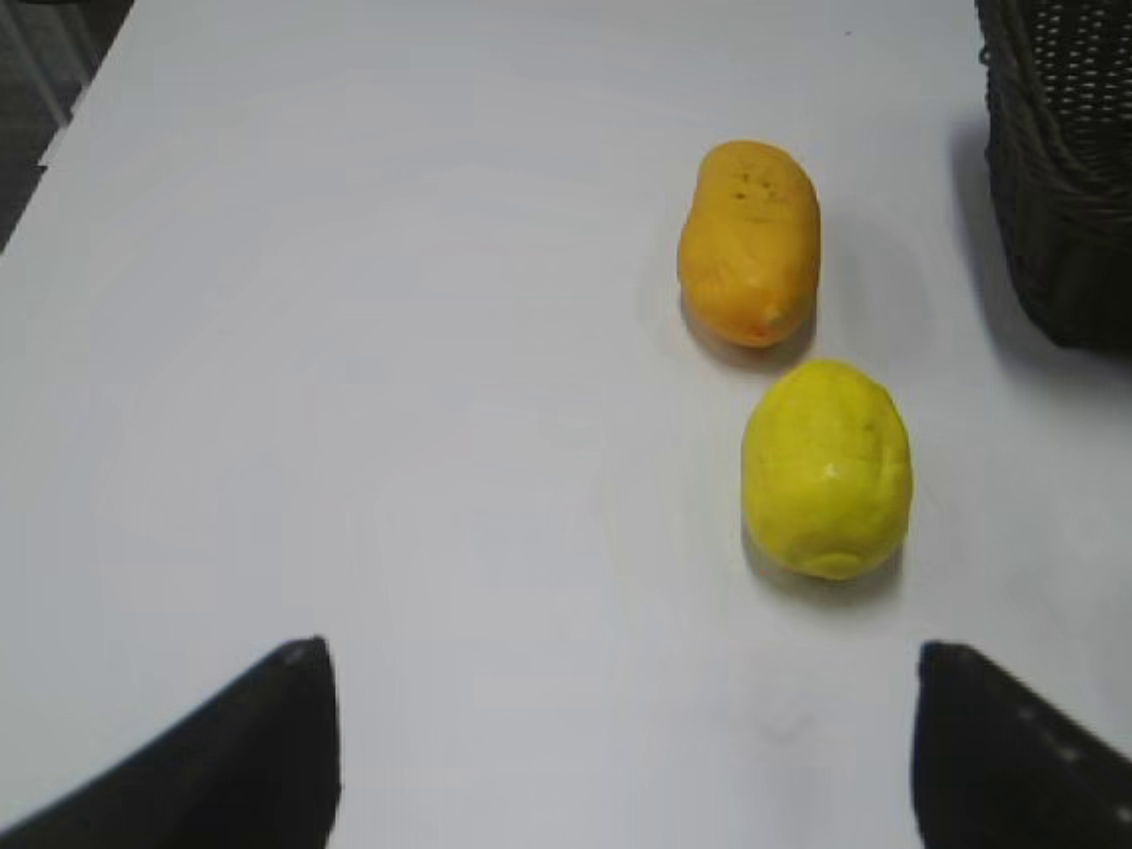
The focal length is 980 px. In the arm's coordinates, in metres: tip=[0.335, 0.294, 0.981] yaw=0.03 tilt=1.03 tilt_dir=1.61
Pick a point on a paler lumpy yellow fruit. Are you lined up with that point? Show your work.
Paler lumpy yellow fruit: at (825, 470)
Where the gripper would land, going straight down: below the image
Error right in the image ≈ 0.059 m
Error up in the image ≈ 0.128 m
Image right, in the arm's axes = (cos(yaw), sin(yaw)) = (cos(0.03), sin(0.03)) = (1.000, 0.030)
Image up, in the arm's axes = (-sin(yaw), cos(yaw)) = (-0.030, 1.000)
Move = error right · image right + error up · image up = 0.059 · (1.000, 0.030) + 0.128 · (-0.030, 1.000) = (0.055, 0.130) m
New position = tip + move = (0.335, 0.294) + (0.055, 0.130) = (0.390, 0.424) m
Length of the move = √(0.055² + 0.130²) = 0.141 m
Lined up (within 0.02 m)? 0.141 ≥ 0.02, so no
